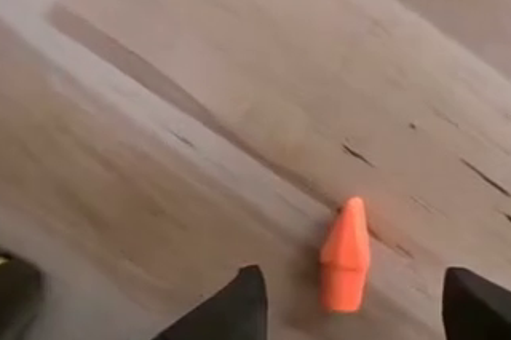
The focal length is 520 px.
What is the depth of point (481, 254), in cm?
12.3
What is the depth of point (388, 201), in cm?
12.1
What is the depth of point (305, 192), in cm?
12.1
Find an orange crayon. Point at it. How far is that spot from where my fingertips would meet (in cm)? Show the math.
Where the fingertips would meet: pixel (365, 289), depth: about 10.9 cm
Orange crayon: pixel (345, 256), depth: about 11.8 cm
Forward = object depth - fingertip depth = 11.8 - 10.9 = 0.9 cm
Right of the fingertips: about -0.4 cm
Down from the fingertips: about -0.6 cm
Straight-line distance = sqrt(forward^2 + right^2 + down^2) = sqrt(0.9^2 + (-0.4)^2 + (-0.6)^2) = 1.2 cm
